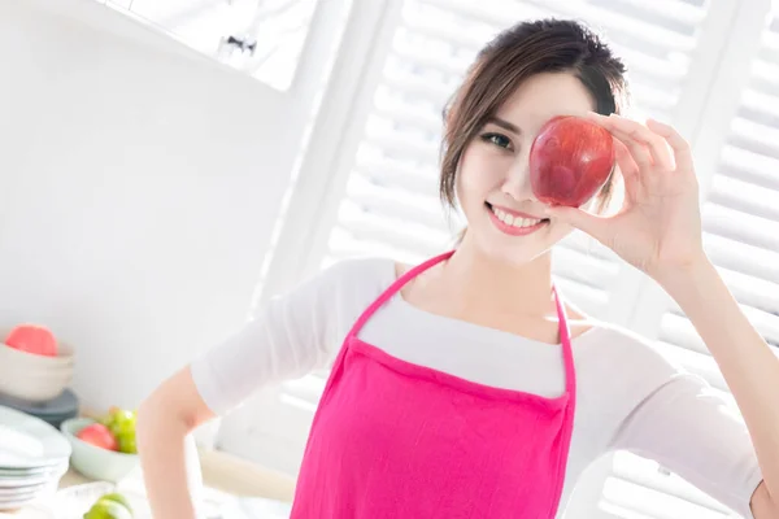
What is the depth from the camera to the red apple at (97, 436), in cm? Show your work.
Edges: (76, 434), (118, 448)
Real size across the line of sight ≈ 8.0 cm
Apparent size = √((118 − 76)² + (448 − 434)²) = 44 px
Focal length ≈ 970 px
Depth = focal length × real size ÷ apparent size = 970 × 8.0 ÷ 44 = 176.4 cm
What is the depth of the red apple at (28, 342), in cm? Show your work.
Edges: (5, 337), (58, 347)
Real size across the line of sight ≈ 10.1 cm
Apparent size = √((58 − 5)² + (347 − 337)²) = 54 px
Depth = focal length × real size ÷ apparent size = 970 × 10.1 ÷ 54 = 181.4 cm
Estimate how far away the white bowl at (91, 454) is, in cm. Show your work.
Edges: (61, 424), (127, 474)
Real size across the line of sight ≈ 15.0 cm
Apparent size = √((127 − 61)² + (474 − 424)²) = 83 px
Depth = focal length × real size ÷ apparent size = 970 × 15.0 ÷ 83 = 175.3 cm
